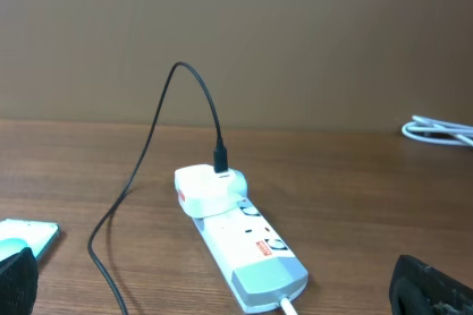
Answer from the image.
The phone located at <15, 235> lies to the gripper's left.
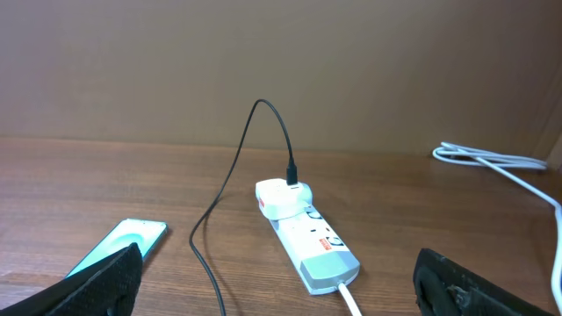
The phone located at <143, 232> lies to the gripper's left.
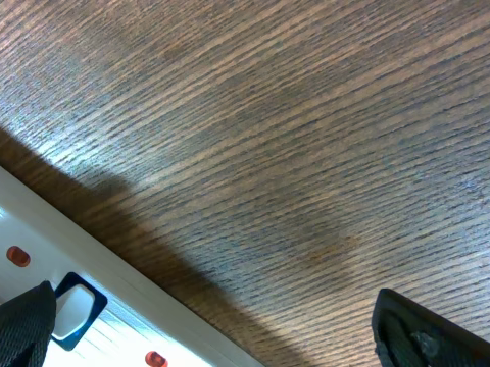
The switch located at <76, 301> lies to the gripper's left.
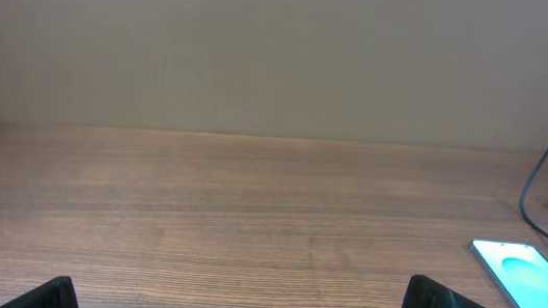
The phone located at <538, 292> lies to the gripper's right.
